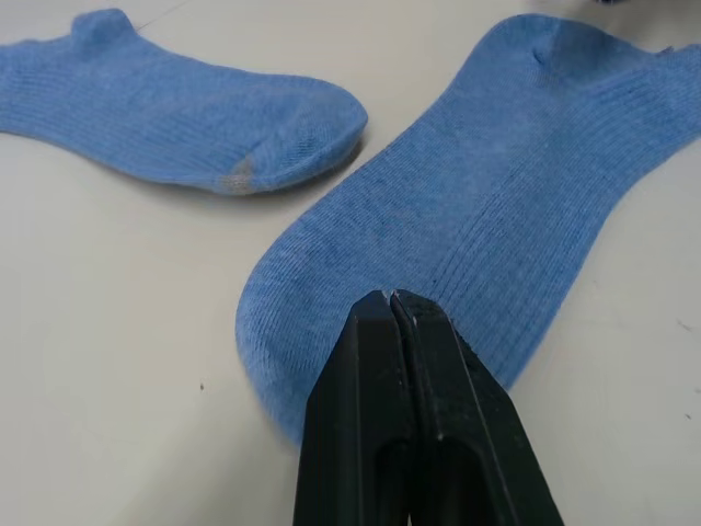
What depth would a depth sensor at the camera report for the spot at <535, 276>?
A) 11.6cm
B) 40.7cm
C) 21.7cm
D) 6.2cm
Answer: A
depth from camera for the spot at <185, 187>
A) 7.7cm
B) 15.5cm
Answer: B
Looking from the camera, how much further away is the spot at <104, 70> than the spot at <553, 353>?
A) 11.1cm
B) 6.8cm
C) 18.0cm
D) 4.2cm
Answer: A
